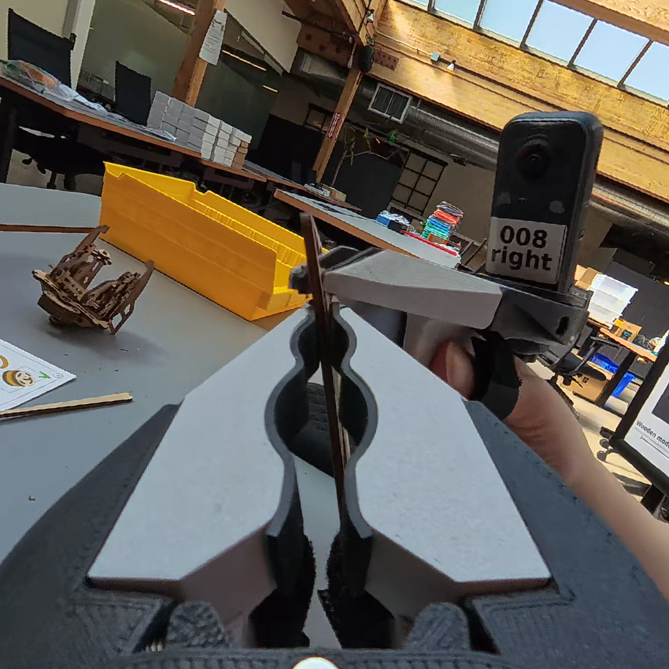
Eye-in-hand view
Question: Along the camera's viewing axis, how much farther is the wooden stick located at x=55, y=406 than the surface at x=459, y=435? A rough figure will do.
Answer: ~0.23m

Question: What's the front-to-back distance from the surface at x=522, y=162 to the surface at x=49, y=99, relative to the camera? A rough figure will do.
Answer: ~1.83m

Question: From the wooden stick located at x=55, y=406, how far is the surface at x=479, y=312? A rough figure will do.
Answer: ~0.28m

